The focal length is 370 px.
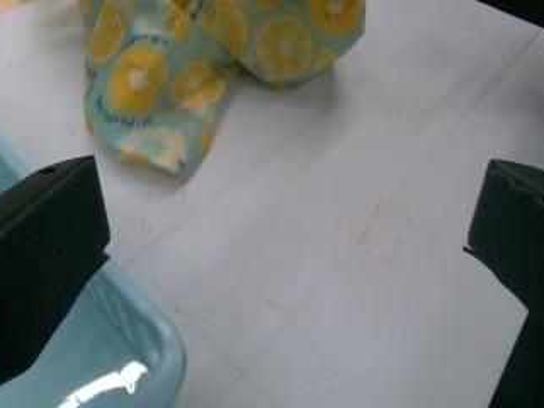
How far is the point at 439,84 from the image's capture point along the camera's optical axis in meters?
0.373

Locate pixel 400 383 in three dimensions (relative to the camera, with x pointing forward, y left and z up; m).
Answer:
(0.201, -0.070, -0.098)

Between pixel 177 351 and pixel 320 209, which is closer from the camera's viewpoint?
pixel 177 351

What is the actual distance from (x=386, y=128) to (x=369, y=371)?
0.664ft

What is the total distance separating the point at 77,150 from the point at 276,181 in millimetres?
146

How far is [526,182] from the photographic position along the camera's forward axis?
7.3cm

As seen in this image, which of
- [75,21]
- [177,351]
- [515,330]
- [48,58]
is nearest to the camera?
[177,351]

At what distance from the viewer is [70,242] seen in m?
0.074

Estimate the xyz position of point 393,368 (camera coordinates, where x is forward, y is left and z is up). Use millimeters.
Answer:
(205, -67, -91)

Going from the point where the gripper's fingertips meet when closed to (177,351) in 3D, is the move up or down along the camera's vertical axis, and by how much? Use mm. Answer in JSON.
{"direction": "down", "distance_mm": 52}

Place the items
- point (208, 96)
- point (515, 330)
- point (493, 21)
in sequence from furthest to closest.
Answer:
point (493, 21) → point (208, 96) → point (515, 330)

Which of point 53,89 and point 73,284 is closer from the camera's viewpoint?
point 73,284

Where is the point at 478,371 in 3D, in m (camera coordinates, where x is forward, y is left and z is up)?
(0.211, -0.117, -0.095)

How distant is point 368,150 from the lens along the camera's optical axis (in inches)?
11.91

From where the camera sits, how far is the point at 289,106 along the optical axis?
12.65 inches

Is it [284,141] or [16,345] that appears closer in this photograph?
[16,345]

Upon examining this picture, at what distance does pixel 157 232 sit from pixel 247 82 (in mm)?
170

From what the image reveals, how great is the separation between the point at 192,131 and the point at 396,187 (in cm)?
15.9

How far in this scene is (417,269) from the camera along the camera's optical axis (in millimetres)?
245

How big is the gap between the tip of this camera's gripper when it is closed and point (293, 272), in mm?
132

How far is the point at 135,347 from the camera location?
183 millimetres

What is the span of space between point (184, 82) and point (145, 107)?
36mm

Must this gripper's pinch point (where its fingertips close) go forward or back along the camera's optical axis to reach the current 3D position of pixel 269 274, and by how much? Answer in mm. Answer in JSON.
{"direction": "forward", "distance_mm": 120}

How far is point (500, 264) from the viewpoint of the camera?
0.079 m

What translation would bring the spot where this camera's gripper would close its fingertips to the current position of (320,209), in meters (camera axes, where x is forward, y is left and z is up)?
(0.154, -0.032, -0.009)

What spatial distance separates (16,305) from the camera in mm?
61

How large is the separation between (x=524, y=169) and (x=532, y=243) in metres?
0.017
